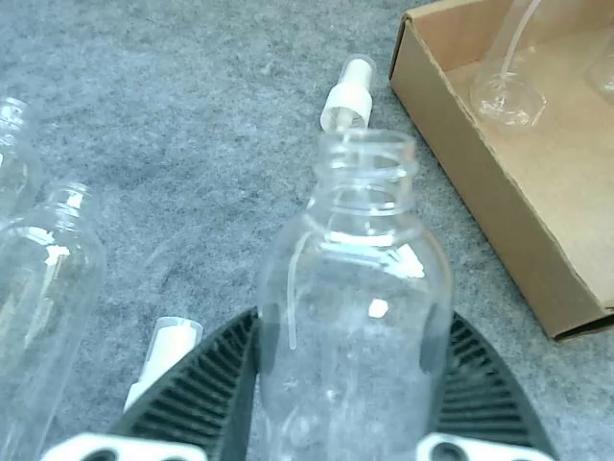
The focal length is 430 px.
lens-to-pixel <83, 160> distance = 20.6 cm
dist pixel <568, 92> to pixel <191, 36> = 20.9 cm
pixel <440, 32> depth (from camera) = 20.7 cm
